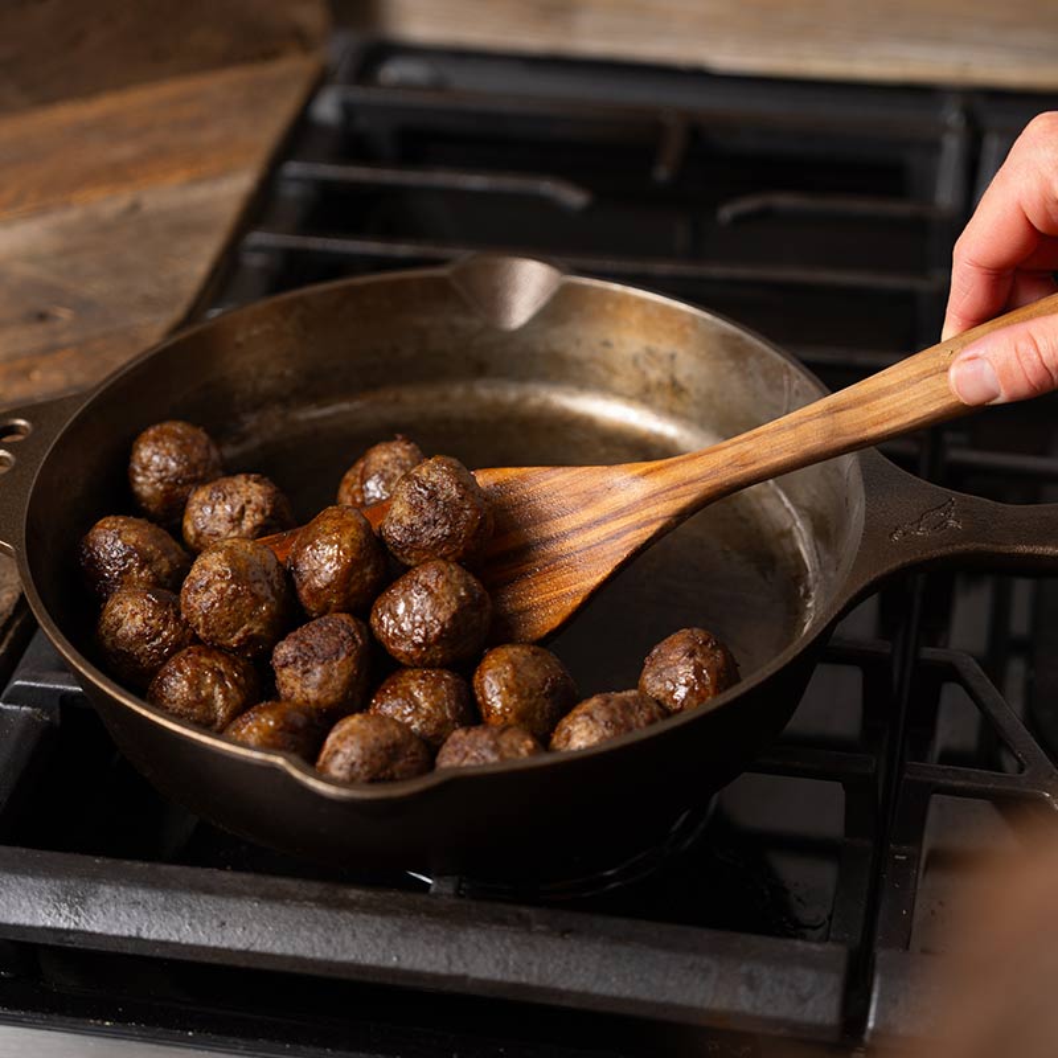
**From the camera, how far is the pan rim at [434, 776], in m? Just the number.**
0.618

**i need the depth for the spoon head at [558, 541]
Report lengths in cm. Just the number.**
76.0

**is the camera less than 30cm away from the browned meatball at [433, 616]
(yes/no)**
no

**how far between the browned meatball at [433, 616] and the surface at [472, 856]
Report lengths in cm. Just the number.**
9.1

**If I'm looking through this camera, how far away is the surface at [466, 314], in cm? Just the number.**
88.3

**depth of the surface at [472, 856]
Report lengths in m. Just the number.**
0.654

